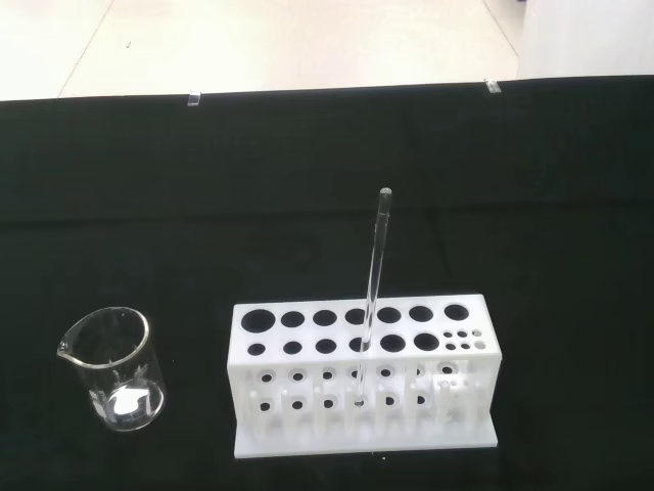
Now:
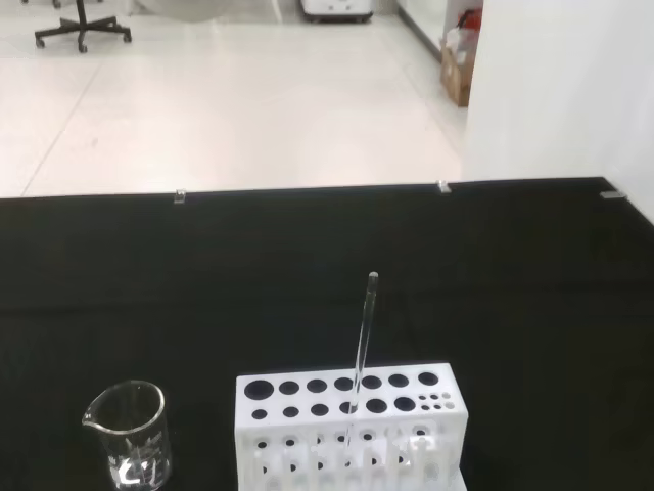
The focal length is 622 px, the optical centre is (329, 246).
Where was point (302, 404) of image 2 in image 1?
[307, 339]
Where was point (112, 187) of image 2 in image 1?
[147, 91]
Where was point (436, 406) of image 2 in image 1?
[464, 345]
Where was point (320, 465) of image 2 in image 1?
[329, 404]
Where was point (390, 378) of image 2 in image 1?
[412, 311]
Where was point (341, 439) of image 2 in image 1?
[354, 374]
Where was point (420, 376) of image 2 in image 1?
[447, 310]
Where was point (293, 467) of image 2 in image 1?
[299, 405]
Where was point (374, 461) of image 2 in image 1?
[390, 401]
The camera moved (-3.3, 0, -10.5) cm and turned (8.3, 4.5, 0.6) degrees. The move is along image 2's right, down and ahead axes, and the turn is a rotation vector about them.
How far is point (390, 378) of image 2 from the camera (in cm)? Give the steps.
Match in image 1: (412, 311)
Lens distortion: small
Corrected for the turn = (412, 311) rotated by (-8.3, -4.5, -0.6) degrees = (365, 403)
Shift in x = 365 - 390 = -25 px
Pixels from centre = 365 - 329 = 36 px
Depth = (focal length * move right - pixels from centre * move ahead) / shift = (622 * (-3.3) - 36 * (-10.5)) / (-25) = (-2052.6 - (-378)) / (-25) = -1674.6 / (-25) = 67.0 cm
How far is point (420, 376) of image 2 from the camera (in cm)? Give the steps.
Match in image 1: (447, 310)
Lens distortion: small
Corrected for the turn = (447, 310) rotated by (-8.3, -4.5, -0.6) degrees = (400, 401)
Shift in y = 401 - 376 = 25 px
Pixels from centre = 401 - 246 = 155 px
Depth = (focal length * move down - pixels from centre * move ahead) / shift = (622 * 0 - 155 * (-10.5)) / 25 = (0 - (-1627.5)) / 25 = 1627.5 / 25 = 65.1 cm
